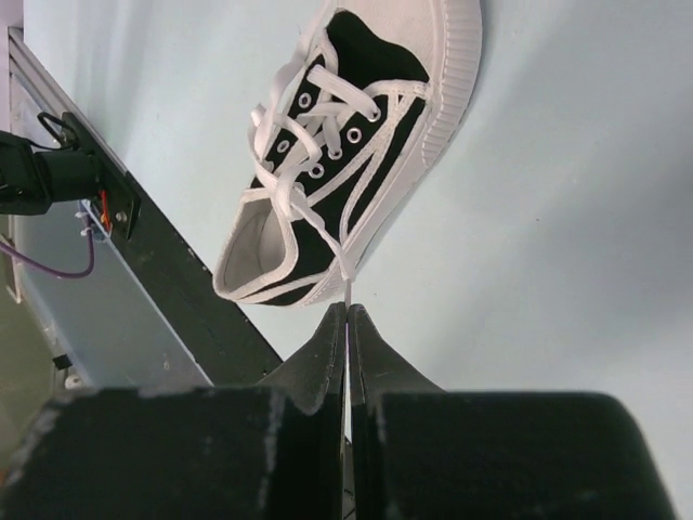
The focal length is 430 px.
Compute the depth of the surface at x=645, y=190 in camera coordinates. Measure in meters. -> around 0.20 m
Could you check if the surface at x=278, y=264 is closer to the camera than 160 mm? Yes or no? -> no
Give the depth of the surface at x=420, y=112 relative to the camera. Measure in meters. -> around 0.23 m
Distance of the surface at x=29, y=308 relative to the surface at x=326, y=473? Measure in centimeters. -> around 113 cm
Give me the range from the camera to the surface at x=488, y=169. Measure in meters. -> around 0.25 m
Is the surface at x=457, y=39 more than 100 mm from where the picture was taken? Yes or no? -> yes
